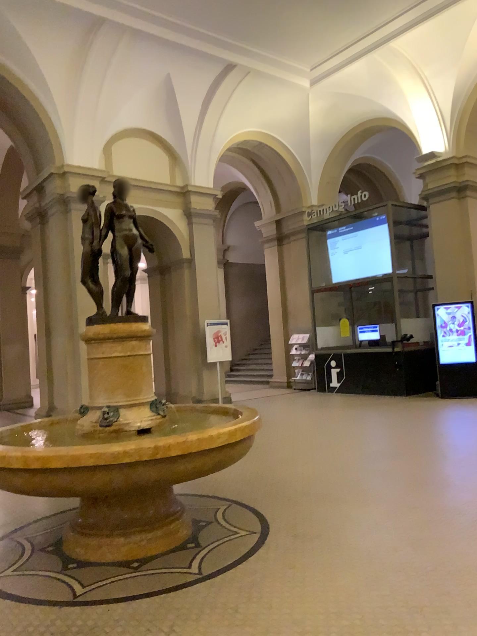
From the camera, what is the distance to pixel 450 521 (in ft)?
11.6

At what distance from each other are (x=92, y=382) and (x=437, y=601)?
240cm

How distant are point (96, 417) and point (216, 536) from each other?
44.6 inches

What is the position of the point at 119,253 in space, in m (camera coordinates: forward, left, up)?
(3.73, 0.84, 0.41)

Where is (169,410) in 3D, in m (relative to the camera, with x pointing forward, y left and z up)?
(4.05, 0.53, -0.76)

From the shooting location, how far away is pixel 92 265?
12.3 feet

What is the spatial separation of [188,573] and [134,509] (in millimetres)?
684

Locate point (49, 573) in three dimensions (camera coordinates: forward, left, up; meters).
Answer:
(3.13, 1.12, -1.56)

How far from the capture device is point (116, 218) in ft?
12.3

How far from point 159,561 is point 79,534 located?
0.58 meters

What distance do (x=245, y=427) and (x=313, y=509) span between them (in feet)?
3.37

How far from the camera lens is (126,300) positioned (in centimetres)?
376

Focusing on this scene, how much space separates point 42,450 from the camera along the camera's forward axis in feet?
9.47

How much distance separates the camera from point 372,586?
270 cm

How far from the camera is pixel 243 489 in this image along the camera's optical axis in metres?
4.49

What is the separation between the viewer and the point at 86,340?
361cm

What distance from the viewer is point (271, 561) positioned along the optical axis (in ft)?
10.1

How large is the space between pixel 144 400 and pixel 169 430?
0.46 meters
